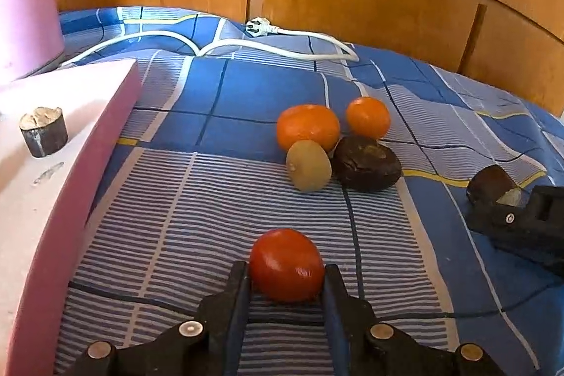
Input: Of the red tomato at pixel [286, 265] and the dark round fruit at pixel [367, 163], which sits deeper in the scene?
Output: The dark round fruit
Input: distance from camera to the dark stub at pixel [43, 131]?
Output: Around 0.149m
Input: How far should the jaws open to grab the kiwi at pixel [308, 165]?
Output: Around 0.025m
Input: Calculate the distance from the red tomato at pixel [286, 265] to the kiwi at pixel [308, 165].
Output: Around 0.069m
